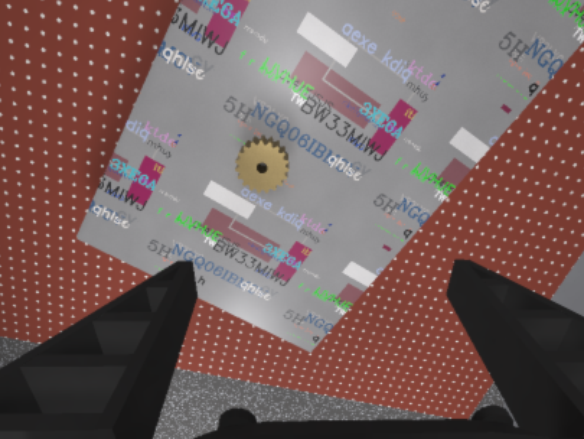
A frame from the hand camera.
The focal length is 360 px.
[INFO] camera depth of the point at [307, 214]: 0.204 m
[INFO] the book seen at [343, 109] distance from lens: 0.179 m
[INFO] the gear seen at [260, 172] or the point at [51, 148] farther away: the point at [51, 148]
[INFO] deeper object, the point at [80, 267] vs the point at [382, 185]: the point at [80, 267]
